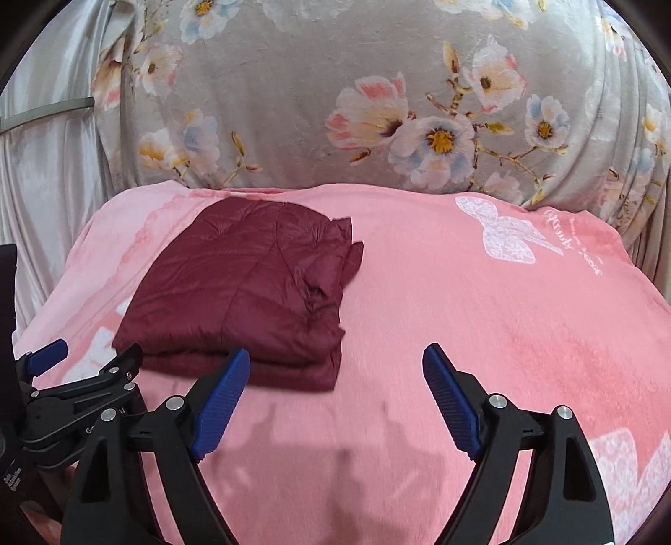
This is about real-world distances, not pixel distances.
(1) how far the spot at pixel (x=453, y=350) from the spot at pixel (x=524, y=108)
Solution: about 60.8 centimeters
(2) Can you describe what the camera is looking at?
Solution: A folded maroon puffy garment lies on a pink cloth with white bow designs. Behind it is grey fabric printed with pink, white and blue flowers, and black gripper fingers with blue pads reach in from the bottom.
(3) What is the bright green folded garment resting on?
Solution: The folded garment is maroon, not bright green, and it rests on a pink cloth.
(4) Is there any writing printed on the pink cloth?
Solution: Yes, in white letters.
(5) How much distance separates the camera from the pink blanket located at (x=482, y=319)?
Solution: about 26.0 centimeters
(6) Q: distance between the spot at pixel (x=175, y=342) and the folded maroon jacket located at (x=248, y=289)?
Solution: about 8.1 centimeters
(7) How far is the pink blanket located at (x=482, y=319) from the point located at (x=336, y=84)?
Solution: about 50.3 centimeters
